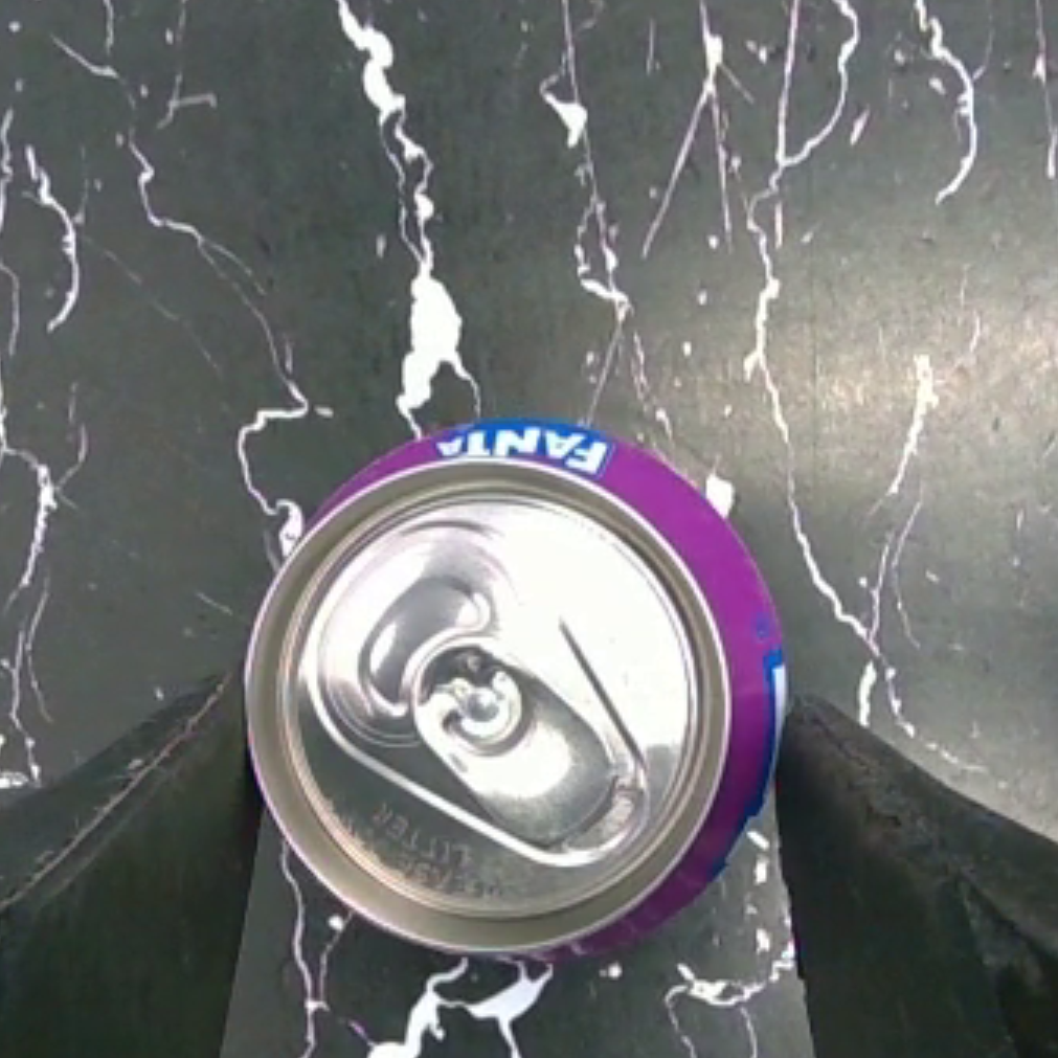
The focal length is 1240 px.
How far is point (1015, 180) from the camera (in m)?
0.236
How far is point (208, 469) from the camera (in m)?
0.267
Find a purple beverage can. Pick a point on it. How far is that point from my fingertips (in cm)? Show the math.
Where the fingertips would meet: pixel (517, 720), depth: about 14.9 cm
Purple beverage can: pixel (516, 663), depth: about 12.9 cm
Ahead = object depth - fingertip depth = 12.9 - 14.9 = -2.0 cm
Right of the fingertips: about 0.0 cm
Down from the fingertips: about -0.8 cm
Total distance = sqrt(ahead^2 + right^2 + down^2) = sqrt((-2.0)^2 + 0.0^2 + (-0.8)^2) = 2.2 cm
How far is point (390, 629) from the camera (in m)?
0.131
